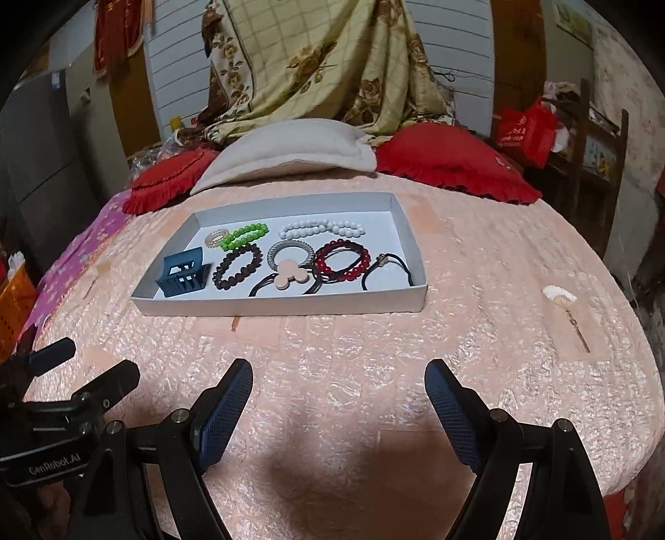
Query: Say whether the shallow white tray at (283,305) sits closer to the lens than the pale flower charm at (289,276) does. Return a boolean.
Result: True
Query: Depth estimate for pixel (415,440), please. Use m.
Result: Approx. 0.153 m.
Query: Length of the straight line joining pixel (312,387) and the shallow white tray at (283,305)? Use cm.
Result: Approx. 8.0 cm.
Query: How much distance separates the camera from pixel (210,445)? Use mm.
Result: Approx. 64 mm.
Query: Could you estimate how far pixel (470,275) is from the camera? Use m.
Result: Approx. 0.266 m.
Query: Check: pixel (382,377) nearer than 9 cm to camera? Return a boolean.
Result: False
